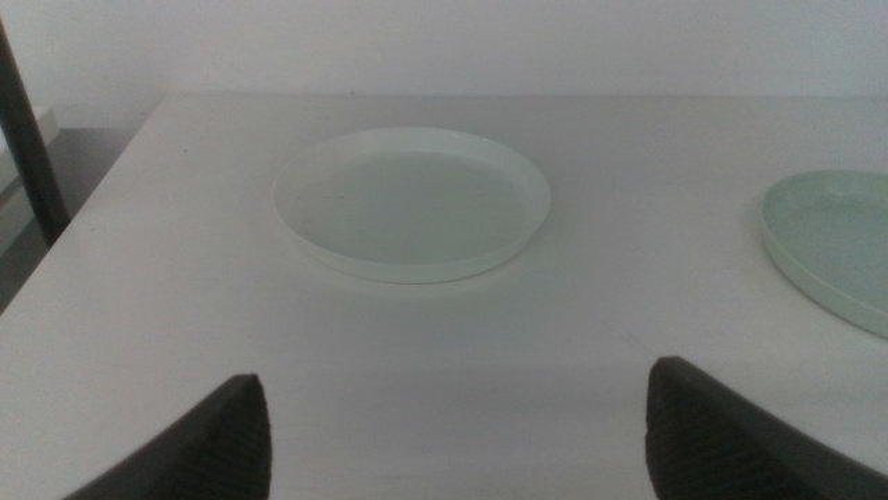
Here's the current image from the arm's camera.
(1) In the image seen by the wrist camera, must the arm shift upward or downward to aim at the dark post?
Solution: up
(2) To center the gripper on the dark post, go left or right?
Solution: left
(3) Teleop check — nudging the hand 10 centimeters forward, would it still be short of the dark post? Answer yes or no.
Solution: Yes.
